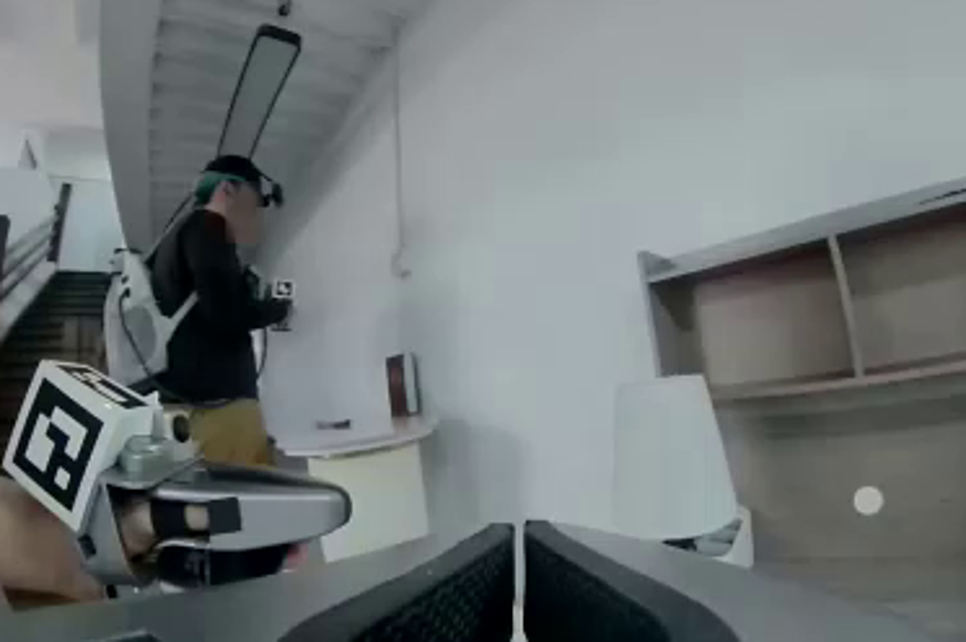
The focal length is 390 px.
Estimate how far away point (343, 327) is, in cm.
194.4
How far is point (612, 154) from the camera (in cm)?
90.6
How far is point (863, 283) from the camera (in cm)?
55.1
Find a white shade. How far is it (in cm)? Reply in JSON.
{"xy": [672, 480], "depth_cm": 41.0}
